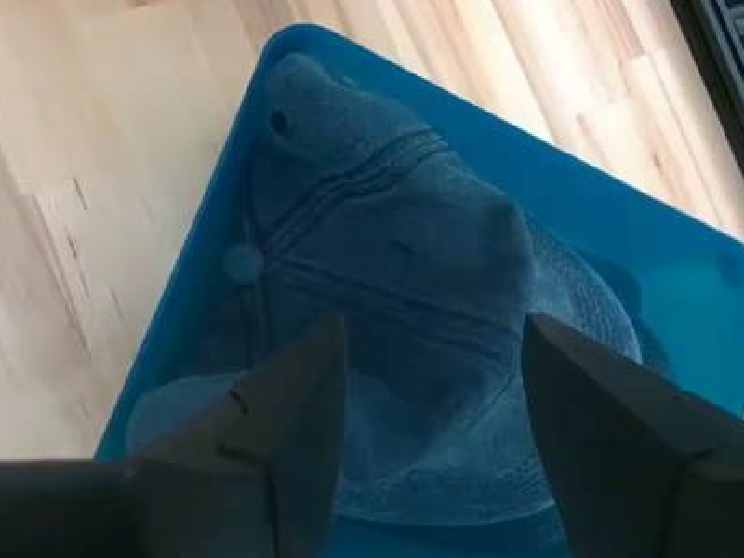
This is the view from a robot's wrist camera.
Suppose the right side of the image were blacked out. Would the part of the blue tray located at 707,300 be hidden? -> Yes
From the middle of the image, which direction, right or left, should a sideways sweep go so that it meets the blue tray located at 707,300 on its way to the border? -> Right
